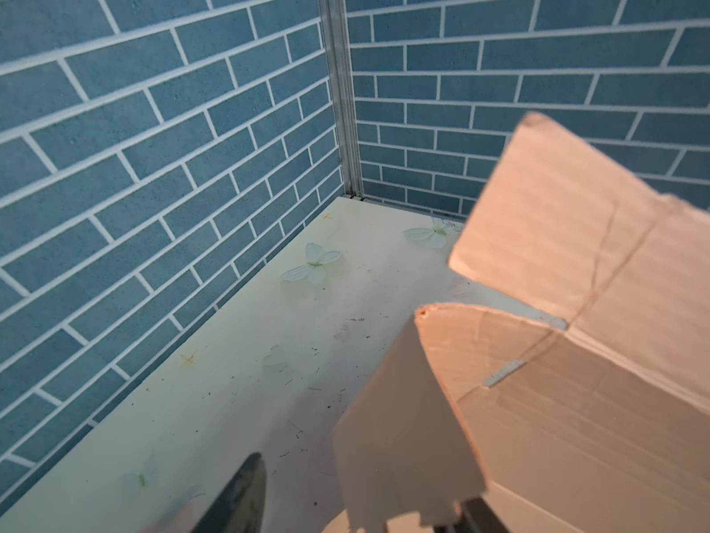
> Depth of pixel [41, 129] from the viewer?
Pixel [41, 129] sits about 28.6 cm away.
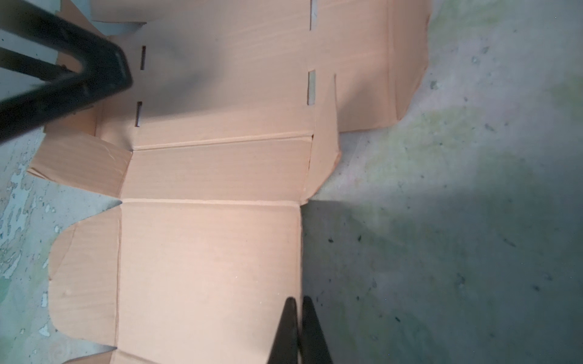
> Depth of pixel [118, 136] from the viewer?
Pixel [118, 136] sits about 17.1 cm away.
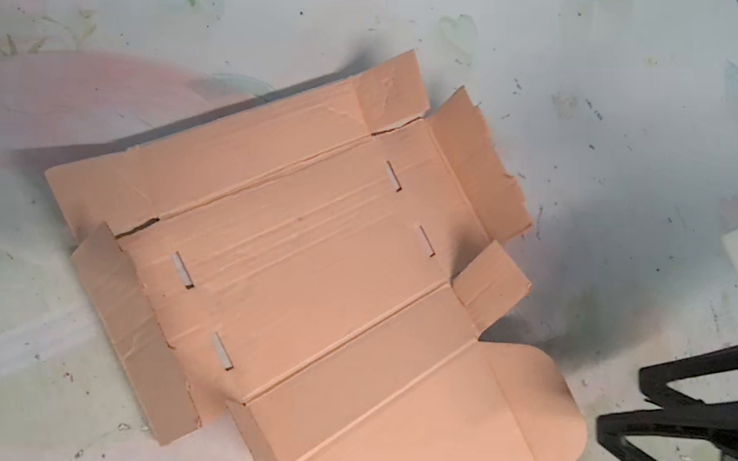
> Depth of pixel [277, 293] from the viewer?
Pixel [277, 293] sits about 31.8 cm away.
